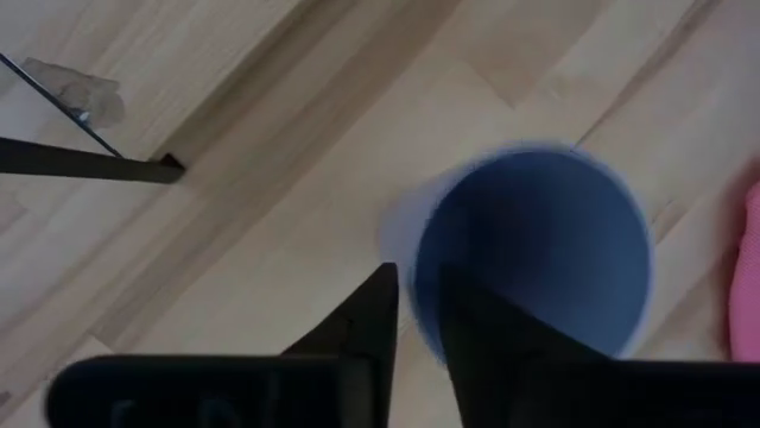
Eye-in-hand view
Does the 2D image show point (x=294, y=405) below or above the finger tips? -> Below
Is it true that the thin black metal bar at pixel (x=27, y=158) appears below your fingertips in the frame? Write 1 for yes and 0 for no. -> 0
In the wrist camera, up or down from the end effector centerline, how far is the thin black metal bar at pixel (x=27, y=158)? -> 3.5 cm up
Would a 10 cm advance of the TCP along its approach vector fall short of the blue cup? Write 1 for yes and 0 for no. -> 0
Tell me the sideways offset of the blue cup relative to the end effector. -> 5.3 cm right
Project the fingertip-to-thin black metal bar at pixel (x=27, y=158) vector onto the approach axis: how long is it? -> 0.8 cm
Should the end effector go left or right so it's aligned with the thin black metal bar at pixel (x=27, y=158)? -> Left
